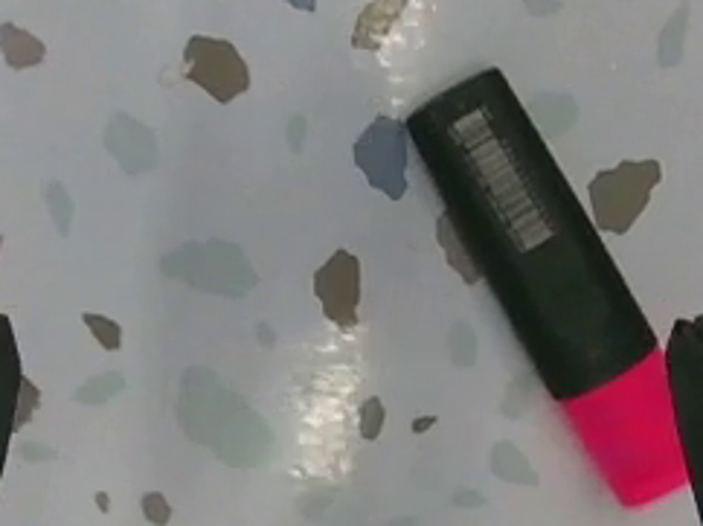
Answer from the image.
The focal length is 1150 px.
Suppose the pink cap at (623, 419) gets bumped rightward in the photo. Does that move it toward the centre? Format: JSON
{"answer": "no"}

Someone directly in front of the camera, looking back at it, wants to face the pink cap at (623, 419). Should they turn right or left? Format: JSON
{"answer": "left"}

